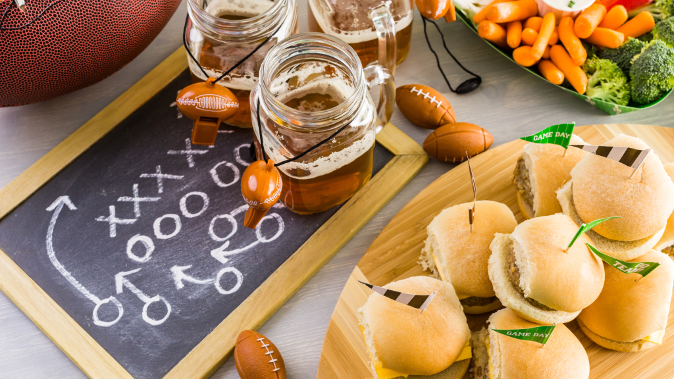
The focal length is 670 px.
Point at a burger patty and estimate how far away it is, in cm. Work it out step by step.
Pixel: (516, 277)
Opposite edges: (508, 245), (543, 309)
Size in pixels = sqrt((543 - 508)^2 + (309 - 245)^2) = 73 px
True size: about 4.7 cm
Distance = focal length * true size / size in pixels = 670 * 4.7 / 73 = 43.1 cm
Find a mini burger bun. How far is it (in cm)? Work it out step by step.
Pixel: (414, 329)
Opposite edges: (363, 329), (468, 329)
Size in pixels = 468 - 363 = 105 px
True size: about 6.5 cm
Distance = focal length * true size / size in pixels = 670 * 6.5 / 105 = 41.5 cm
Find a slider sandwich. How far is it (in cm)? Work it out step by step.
Pixel: (545, 270)
Opposite edges: (492, 245), (597, 295)
Size in pixels = sqrt((597 - 492)^2 + (295 - 245)^2) = 116 px
True size: about 7.3 cm
Distance = focal length * true size / size in pixels = 670 * 7.3 / 116 = 42.2 cm
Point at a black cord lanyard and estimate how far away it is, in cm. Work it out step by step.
Pixel: (466, 83)
Opposite edges: (421, 16), (470, 90)
Size in pixels = sqrt((470 - 421)^2 + (90 - 16)^2) = 89 px
True size: about 7.5 cm
Distance = focal length * true size / size in pixels = 670 * 7.5 / 89 = 56.5 cm
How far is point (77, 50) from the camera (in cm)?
46.3
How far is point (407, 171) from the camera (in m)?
0.518
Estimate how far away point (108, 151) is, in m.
0.517
